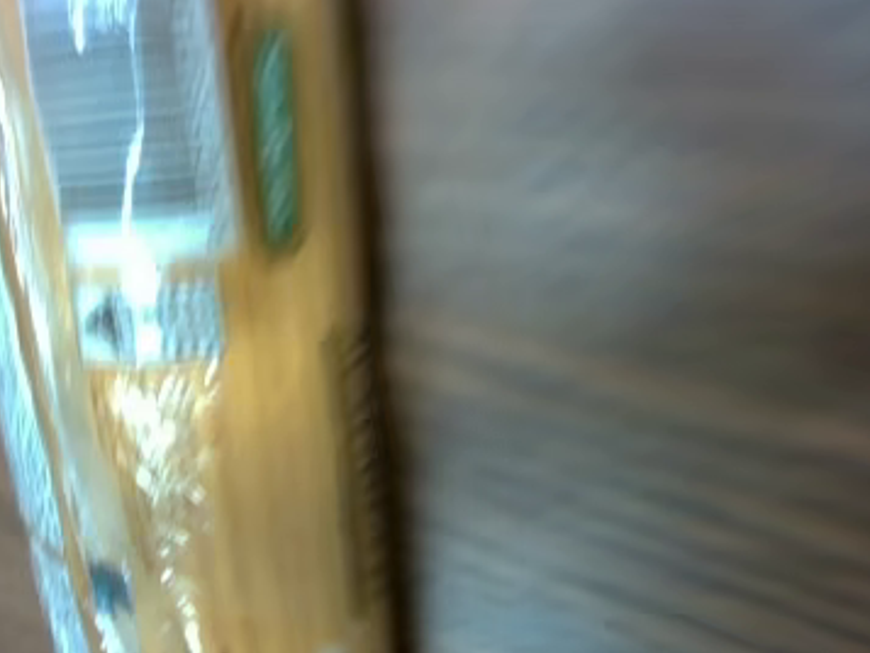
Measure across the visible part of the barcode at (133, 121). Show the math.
Real size ≈ 2.7 cm
Edge pixels: (44, 132), (223, 110)
Apparent size = √((223 - 44)² + (132 - 110)²) = 180 px
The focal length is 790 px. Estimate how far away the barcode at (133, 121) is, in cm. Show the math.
Distance = focal length · real size / apparent size = 790 · 2.7 / 180 = 11.8 cm
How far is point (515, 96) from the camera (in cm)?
12.7
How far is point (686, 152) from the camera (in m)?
0.121
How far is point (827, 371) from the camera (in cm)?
12.4
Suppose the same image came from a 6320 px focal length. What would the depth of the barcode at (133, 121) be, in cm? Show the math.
Distance = focal length · real size / apparent size = 6320 · 2.7 / 180 = 94.8 cm
